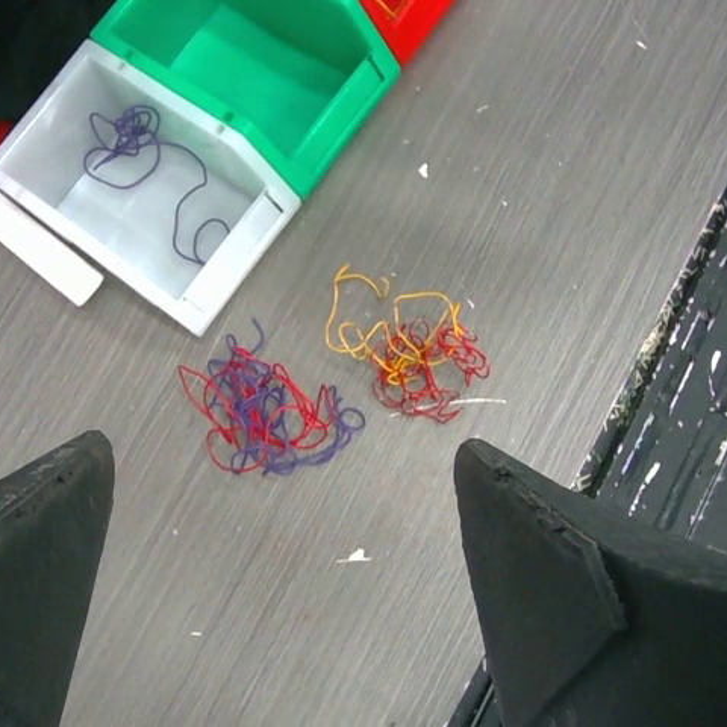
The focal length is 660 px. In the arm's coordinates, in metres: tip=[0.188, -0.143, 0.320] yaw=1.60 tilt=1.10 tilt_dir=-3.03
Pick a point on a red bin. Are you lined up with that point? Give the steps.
Red bin: at (402, 31)
Spot straight below the gripper: (357, 493)
Offset right in the image ≈ 0.040 m
Offset up in the image ≈ 0.318 m
Image right, in the arm's axes = (cos(yaw), sin(yaw)) = (cos(1.60), sin(1.60)) = (-0.029, 1.000)
Image up, in the arm's axes = (-sin(yaw), cos(yaw)) = (-1.000, -0.029)
Move = offset right · image right + offset up · image up = 0.040 · (-0.029, 1.000) + 0.318 · (-1.000, -0.029) = (-0.319, 0.031) m
Goal = tip + move = (0.188, -0.143) + (-0.319, 0.031) = (-0.131, -0.112) m
Distance to move = √((-0.319)² + 0.031²) = 0.321 m
Lined up (within 0.02 m)? 0.321 ≥ 0.02, so no
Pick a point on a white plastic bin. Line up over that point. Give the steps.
White plastic bin: at (115, 223)
Spot straight below the gripper: (357, 493)
Offset right in the image ≈ -0.181 m
Offset up in the image ≈ 0.204 m
Image right, in the arm's axes = (cos(yaw), sin(yaw)) = (cos(1.60), sin(1.60)) = (-0.029, 1.000)
Image up, in the arm's axes = (-sin(yaw), cos(yaw)) = (-1.000, -0.029)
Move = offset right · image right + offset up · image up = -0.181 · (-0.029, 1.000) + 0.204 · (-1.000, -0.029) = (-0.199, -0.187) m
Goal = tip + move = (0.188, -0.143) + (-0.199, -0.187) = (-0.011, -0.330) m
Distance to move = √((-0.199)² + (-0.187)²) = 0.273 m
Lined up before the move (within 0.02 m)? 0.273 ≥ 0.02, so no
